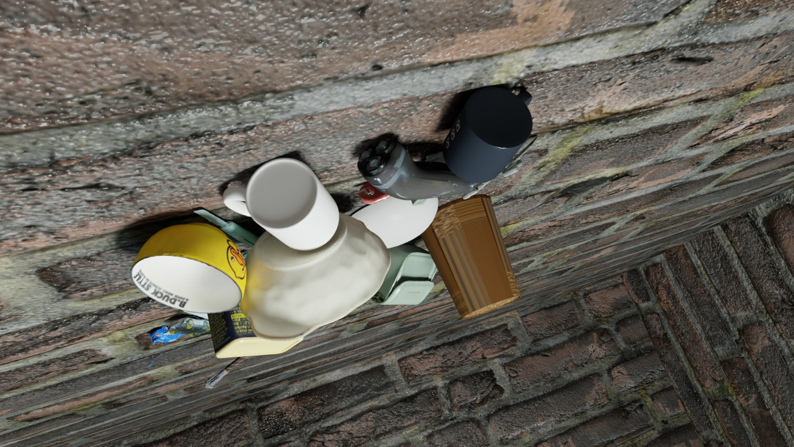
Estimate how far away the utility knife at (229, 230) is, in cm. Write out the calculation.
Edge pixels: (198, 209), (255, 243)
Physical span across the line of sight ≈ 7.9 cm
Span in the image = √((255 - 198)² + (243 - 209)²) = 66 px
Focal length ≈ 570 px
Distance = focal length · physical span / span in the image = 570 · 7.9 / 66 = 68.2 cm
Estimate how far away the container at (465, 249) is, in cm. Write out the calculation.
Edge pixels: (450, 201), (485, 313)
Physical span across the line of sight ≈ 18.9 cm
Span in the image = √((485 - 450)² + (313 - 201)²) = 117 px
Distance = focal length · physical span / span in the image = 570 · 18.9 / 117 = 92.1 cm
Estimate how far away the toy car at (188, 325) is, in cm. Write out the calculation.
Edge pixels: (167, 323), (209, 327)
Physical span across the line of sight ≈ 7.3 cm
Span in the image = √((209 - 167)² + (327 - 323)²) = 42 px
Distance = focal length · physical span / span in the image = 570 · 7.3 / 42 = 99.1 cm
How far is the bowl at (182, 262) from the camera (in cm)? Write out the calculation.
Edge pixels: (131, 268), (246, 268)
Physical span across the line of sight ≈ 12.6 cm
Span in the image = 246 - 131 = 115 px
Distance = focal length · physical span / span in the image = 570 · 12.6 / 115 = 62.5 cm
